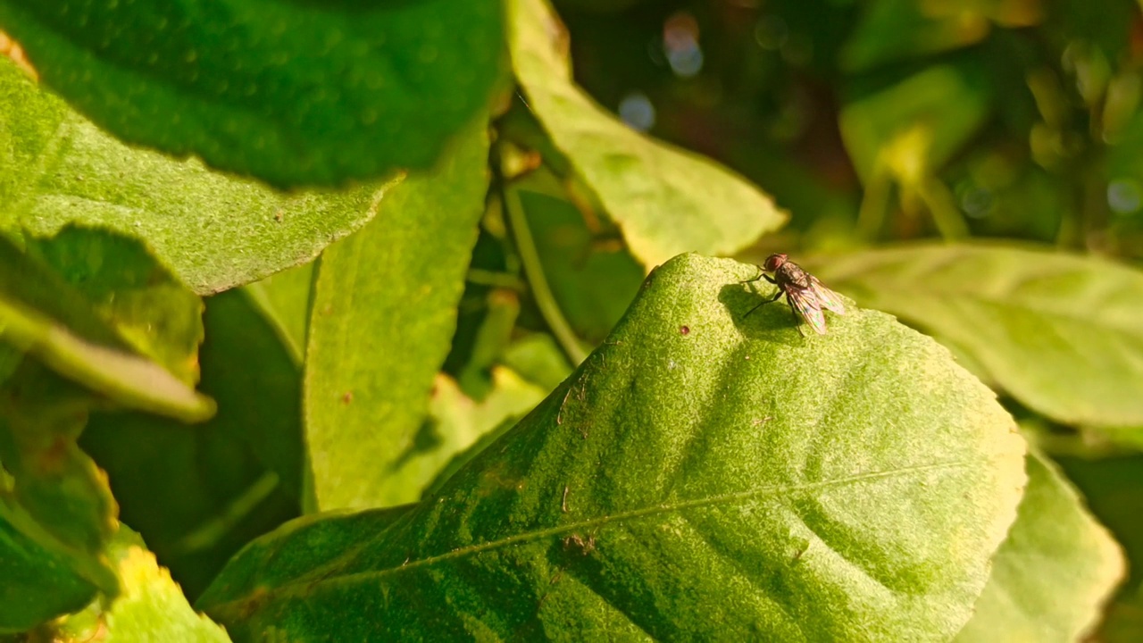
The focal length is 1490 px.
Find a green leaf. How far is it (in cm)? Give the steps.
Location: (679, 496)
Edge pixels: (199, 605), (1016, 432)
Apparent size = √((1016 − 199)² + (605 − 432)²) = 835 px
Actual size ≈ 5.3 cm
Depth = focal length × actual size / apparent size = 1490 × 5.3 / 835 = 9.5 cm
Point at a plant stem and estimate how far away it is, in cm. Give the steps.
Location: (539, 279)
Edge pixels: (503, 187), (576, 364)
Apparent size = √((576 − 503)² + (364 − 187)²) = 191 px
Actual size ≈ 2.0 cm
Depth = focal length × actual size / apparent size = 1490 × 2.0 / 191 = 15.6 cm
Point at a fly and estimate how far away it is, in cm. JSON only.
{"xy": [799, 292], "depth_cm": 11.1}
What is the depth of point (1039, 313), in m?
0.175
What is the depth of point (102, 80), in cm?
7.8
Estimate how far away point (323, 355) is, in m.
0.107
